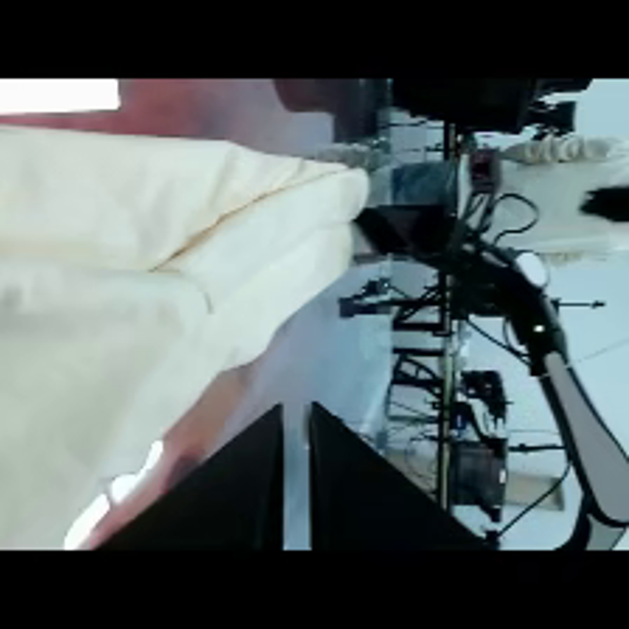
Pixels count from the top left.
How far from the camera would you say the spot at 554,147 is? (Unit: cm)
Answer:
238.5 centimetres
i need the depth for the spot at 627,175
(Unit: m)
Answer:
2.295 metres
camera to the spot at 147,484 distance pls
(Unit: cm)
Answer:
36.8 centimetres
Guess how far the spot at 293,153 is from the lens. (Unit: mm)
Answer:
593 millimetres
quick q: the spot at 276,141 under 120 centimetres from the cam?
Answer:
Yes
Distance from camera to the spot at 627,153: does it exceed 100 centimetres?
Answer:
Yes
